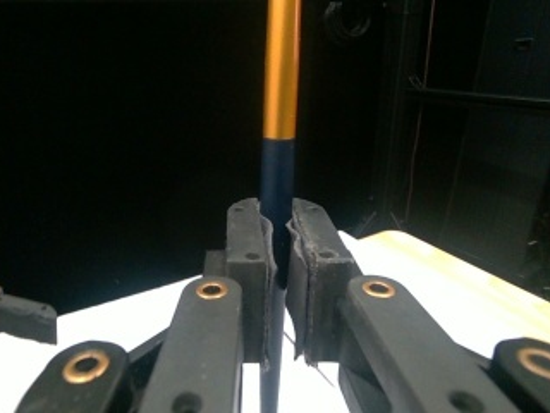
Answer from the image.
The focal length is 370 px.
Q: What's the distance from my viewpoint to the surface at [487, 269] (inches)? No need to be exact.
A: 58 in
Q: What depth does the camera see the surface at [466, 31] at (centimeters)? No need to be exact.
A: 117 cm
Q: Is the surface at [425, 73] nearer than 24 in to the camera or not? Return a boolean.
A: False
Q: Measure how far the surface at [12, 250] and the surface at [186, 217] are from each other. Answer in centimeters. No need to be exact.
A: 45 cm
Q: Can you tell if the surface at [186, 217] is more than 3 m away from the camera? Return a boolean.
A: False
